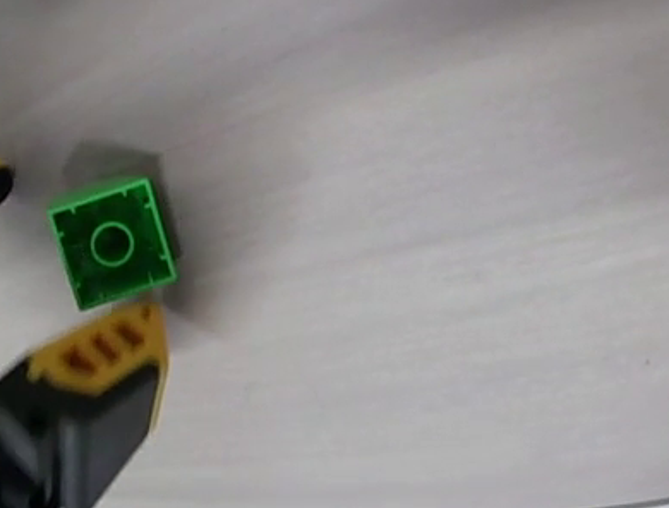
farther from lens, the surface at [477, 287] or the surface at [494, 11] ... the surface at [477, 287]
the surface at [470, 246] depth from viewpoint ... 0.18m
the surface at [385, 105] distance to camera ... 0.17m
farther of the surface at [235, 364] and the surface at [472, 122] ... the surface at [235, 364]
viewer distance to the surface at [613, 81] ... 0.15m
